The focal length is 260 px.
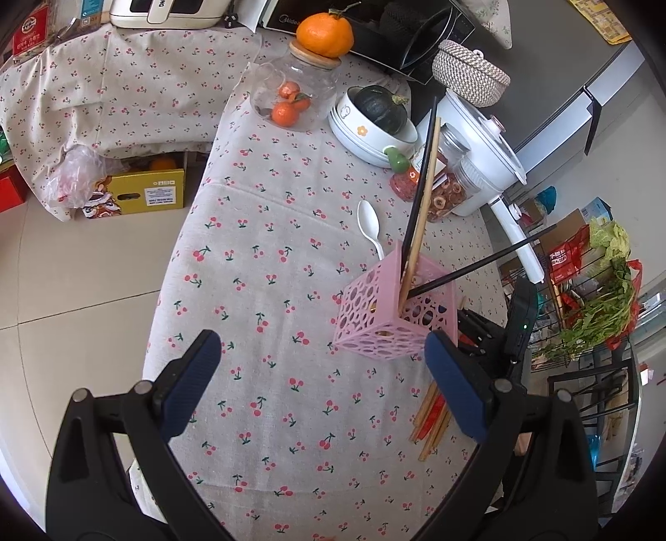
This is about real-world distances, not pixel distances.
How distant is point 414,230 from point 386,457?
23.6 cm

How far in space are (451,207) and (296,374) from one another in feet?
1.159

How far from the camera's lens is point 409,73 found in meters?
0.467

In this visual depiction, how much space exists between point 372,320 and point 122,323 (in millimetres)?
494

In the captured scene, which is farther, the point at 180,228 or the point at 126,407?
the point at 180,228

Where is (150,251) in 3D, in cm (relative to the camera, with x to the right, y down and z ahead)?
(-38.4, -2.4, 48.1)

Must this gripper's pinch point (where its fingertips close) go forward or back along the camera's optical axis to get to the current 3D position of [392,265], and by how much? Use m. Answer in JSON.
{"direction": "forward", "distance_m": 0.071}

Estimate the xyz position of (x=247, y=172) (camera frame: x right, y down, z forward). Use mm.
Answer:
(-90, -109, 289)

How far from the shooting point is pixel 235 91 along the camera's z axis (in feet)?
1.195

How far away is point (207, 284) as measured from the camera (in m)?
0.218

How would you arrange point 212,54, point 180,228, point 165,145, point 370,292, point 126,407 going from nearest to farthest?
point 126,407, point 370,292, point 212,54, point 165,145, point 180,228

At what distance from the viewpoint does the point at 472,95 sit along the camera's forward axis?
1.176ft

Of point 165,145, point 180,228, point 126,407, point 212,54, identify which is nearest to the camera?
point 126,407

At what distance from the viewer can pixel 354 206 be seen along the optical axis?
348 mm

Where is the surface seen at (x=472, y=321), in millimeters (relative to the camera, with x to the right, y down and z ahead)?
(198, 79, 287)

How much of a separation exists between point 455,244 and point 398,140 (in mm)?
223

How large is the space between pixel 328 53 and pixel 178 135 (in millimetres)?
324

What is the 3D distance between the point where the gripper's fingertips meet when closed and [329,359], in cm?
12.5

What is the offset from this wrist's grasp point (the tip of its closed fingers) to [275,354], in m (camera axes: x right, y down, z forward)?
(-0.041, 0.049, 0.089)

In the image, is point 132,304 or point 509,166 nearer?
point 509,166

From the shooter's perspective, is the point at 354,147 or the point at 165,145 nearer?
the point at 354,147

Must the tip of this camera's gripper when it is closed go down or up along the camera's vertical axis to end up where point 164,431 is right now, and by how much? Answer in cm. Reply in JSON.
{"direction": "down", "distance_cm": 1.9}

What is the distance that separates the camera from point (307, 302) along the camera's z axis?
0.258 meters

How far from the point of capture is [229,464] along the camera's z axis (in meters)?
0.152

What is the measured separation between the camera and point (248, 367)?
203 millimetres

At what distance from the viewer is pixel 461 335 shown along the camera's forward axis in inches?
11.51

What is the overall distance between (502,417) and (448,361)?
0.035 metres
